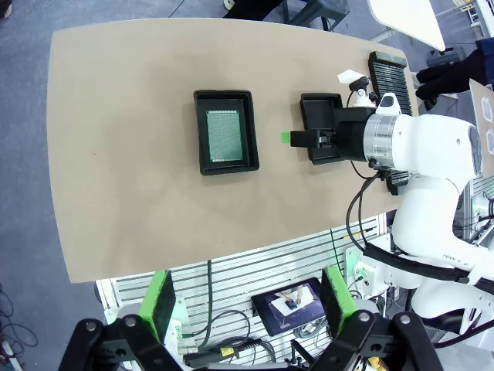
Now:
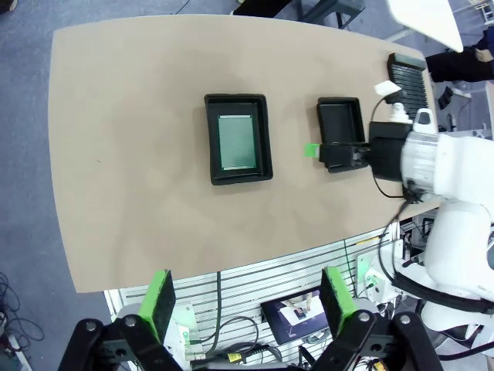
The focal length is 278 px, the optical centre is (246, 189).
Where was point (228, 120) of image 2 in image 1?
[216, 115]
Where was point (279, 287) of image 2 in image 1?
[269, 280]
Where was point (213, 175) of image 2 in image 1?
[202, 166]
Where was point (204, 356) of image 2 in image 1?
[196, 350]
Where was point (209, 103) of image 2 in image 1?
[198, 98]
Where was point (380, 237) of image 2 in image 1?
[367, 231]
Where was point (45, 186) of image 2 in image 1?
[38, 190]
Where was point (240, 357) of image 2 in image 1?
[232, 351]
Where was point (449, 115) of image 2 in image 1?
hidden
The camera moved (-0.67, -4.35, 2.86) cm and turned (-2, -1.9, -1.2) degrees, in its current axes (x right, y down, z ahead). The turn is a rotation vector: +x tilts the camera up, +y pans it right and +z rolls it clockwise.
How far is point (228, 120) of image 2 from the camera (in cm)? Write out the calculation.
Match in image 1: (216, 115)
Lens distortion: small
With the camera's turn undone = (216, 115) rotated by (2, 1.9, 1.2) degrees = (227, 104)
Shift in y = 104 − 120 = -16 px
Pixels from centre = 104 − 189 = -85 px
Depth = (focal length × move down − pixels from centre × move ahead) ÷ shift = (278 × (-4.35) − (-85) × 2.86) ÷ (-16) = (-1209.3 − (-243.1)) ÷ (-16) = -966.2 ÷ (-16) = 60.4 cm
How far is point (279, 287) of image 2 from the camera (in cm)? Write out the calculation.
Match in image 1: (269, 280)
Lens distortion: too large to triangulate
Estimated depth ≈ 82.4 cm
